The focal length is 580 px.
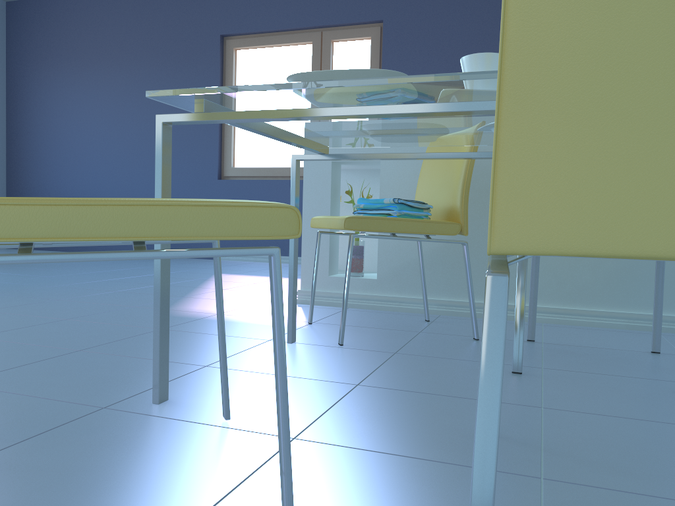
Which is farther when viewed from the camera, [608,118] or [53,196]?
[53,196]

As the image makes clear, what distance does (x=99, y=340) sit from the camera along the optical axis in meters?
1.69

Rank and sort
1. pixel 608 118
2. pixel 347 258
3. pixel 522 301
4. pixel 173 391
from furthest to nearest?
pixel 347 258, pixel 522 301, pixel 173 391, pixel 608 118

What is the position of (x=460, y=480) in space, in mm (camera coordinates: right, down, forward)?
(174, 322, 826)

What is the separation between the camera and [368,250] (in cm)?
283

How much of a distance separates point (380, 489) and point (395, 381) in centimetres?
55

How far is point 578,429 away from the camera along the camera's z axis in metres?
1.05

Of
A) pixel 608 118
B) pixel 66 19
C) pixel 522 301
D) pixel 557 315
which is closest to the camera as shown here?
pixel 608 118

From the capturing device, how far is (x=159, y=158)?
110cm

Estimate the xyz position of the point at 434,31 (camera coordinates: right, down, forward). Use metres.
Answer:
(0.74, -1.70, 4.50)

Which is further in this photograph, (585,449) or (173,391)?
(173,391)

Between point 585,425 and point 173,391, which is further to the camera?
point 173,391

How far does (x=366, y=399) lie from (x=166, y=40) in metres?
4.94

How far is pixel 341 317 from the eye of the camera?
171cm

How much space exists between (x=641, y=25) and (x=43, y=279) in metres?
3.34

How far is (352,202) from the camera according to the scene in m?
2.53

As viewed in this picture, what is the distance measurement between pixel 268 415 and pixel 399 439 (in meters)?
0.25

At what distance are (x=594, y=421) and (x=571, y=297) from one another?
3.88ft

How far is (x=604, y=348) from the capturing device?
177 centimetres

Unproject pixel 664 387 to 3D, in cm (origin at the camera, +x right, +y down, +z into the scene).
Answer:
(76, 31, 135)

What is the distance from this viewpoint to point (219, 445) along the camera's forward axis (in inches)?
36.7

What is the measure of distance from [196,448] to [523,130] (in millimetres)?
678

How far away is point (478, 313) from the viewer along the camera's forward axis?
2.30 meters
